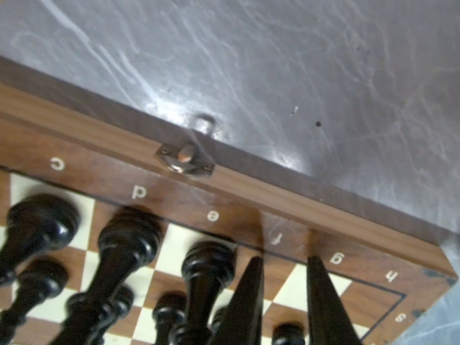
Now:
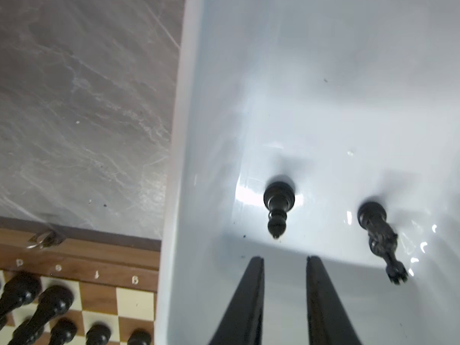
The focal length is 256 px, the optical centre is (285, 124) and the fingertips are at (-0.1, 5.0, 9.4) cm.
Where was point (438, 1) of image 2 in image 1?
out of view
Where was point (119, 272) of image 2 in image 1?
[318, 241]
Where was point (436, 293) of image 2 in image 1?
out of view
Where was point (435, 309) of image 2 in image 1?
out of view
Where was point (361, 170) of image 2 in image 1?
out of view
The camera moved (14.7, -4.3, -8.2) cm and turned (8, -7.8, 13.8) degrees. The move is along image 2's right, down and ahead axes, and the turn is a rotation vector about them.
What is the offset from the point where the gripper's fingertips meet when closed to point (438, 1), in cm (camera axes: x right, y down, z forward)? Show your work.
Match in image 1: out of view, so can't triangulate
Estimated depth ≈ 12.8 cm
Right of the camera ≈ 7.7 cm
Down from the camera ≈ -5.8 cm
From the fingertips = (right, down, depth) - fingertips = (7.7, -5.8, 12.8) - (-0.1, 5.0, 9.4) = (7.8, -10.8, 3.4) cm
Between the fingers? no
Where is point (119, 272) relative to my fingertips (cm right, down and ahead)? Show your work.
Match in image 1: (318, 241)
Lens distortion: small
With the camera's turn undone = (318, 241) rotated by (-8, 7.8, -13.8) degrees = (393, 275)
Shift in x = 393 - 119 = 274 px
Pixels from centre = 393 - 285 = 108 px
Depth = (focal length × move right - pixels from centre × move ahead) / shift = (256 × 14.7 - 108 × (-8.2)) / 274 = (3763.2 - (-885.6)) / 274 = 4648.8 / 274 = 17.0 cm
Right of the camera ≈ -11.0 cm
Down from the camera ≈ 9.2 cm
From the fingertips = (right, down, depth) - fingertips = (-11.0, 9.2, 17.0) - (-0.1, 5.0, 9.4) = (-10.9, 4.2, 7.6) cm
Between the fingers? no
